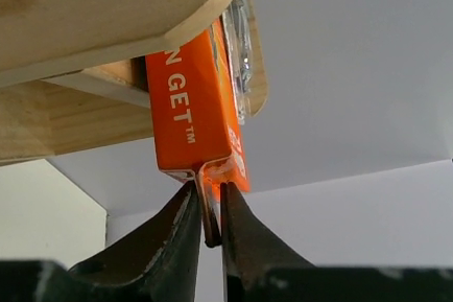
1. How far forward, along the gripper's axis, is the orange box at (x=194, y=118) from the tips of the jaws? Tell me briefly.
The gripper's remaining advance to be level with the orange box at (x=194, y=118) is 1.1 cm.
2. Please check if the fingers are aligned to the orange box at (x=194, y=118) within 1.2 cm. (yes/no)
no
